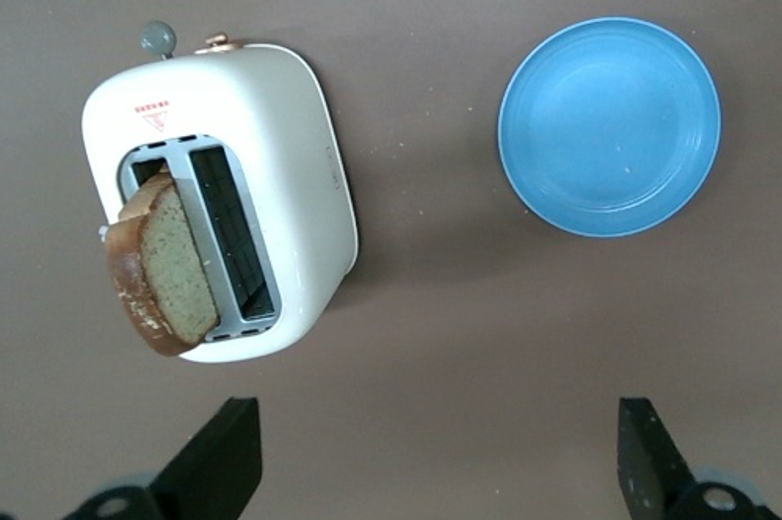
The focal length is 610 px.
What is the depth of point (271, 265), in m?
0.43
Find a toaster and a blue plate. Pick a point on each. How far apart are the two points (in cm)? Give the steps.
Toaster: at (232, 115), depth ≈ 40.1 cm
Blue plate: at (608, 115), depth ≈ 55.2 cm
Offset across the image ≈ 28.1 cm
Depth offset = 55.2 − 40.1 = 15.1 cm
Total distance = √(offset across the image² + depth offset²) = √(28.1² + 15.1²) = 31.9 cm
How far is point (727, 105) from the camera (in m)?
0.56
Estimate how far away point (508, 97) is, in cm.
53.6
